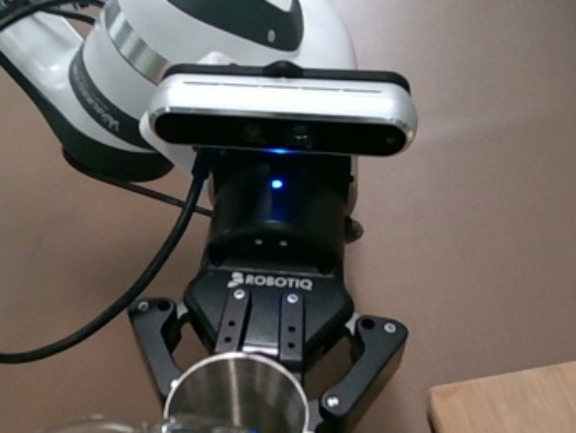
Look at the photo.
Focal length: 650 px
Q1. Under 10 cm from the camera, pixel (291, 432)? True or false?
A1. False.

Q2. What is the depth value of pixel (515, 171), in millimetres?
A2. ~545 mm.

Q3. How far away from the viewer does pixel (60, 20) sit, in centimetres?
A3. ~41.1 cm.

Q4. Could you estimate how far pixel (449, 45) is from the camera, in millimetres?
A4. ~752 mm.

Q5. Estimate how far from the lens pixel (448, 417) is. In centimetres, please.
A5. ~35.2 cm.

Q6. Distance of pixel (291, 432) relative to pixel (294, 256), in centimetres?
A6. ~8.6 cm.

